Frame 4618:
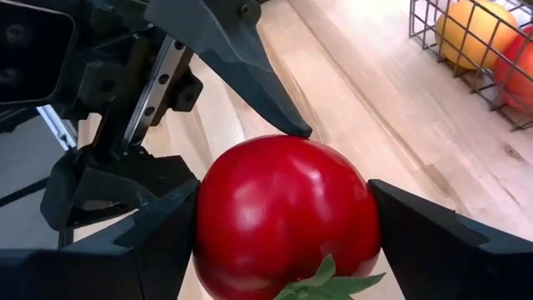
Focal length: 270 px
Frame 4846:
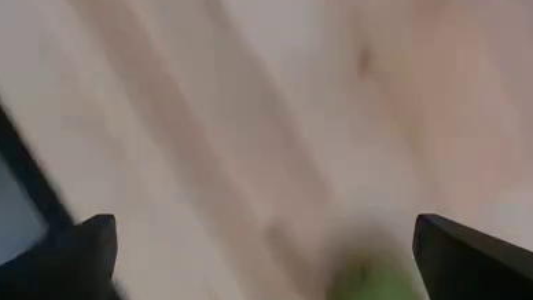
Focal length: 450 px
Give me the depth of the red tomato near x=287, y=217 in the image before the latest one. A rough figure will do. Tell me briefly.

Close to 8cm.

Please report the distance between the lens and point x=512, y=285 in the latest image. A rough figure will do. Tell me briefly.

About 8cm from the camera.

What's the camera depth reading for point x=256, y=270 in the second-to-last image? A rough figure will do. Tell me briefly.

I'd estimate 8cm.

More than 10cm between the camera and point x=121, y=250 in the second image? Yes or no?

yes

